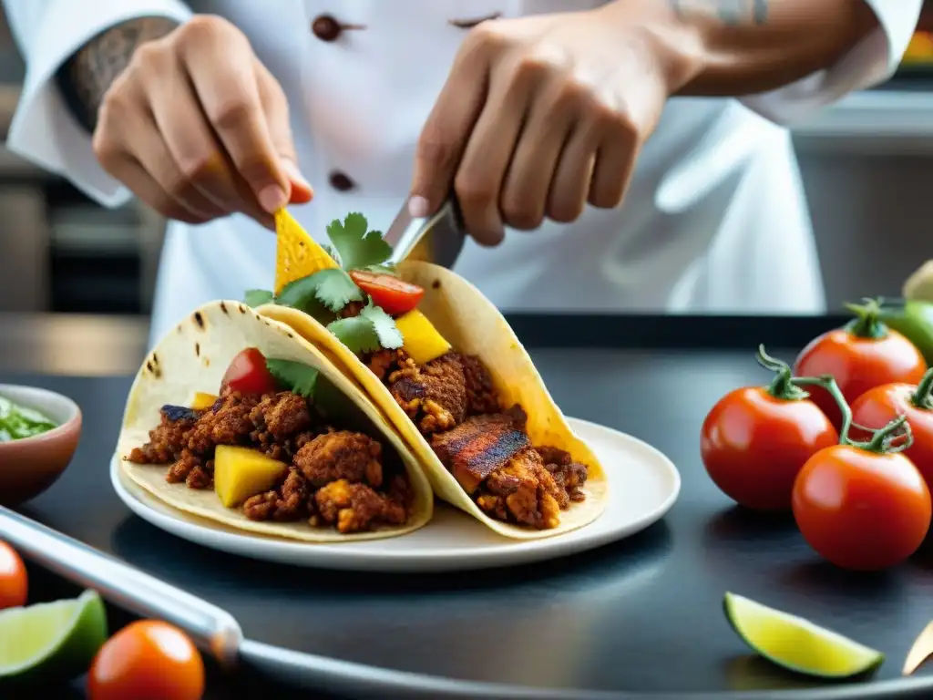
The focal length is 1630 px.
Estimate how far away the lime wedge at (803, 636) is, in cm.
54.1
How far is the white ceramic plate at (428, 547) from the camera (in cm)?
63.0
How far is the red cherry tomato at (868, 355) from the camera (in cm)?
78.3
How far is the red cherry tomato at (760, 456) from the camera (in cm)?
69.9
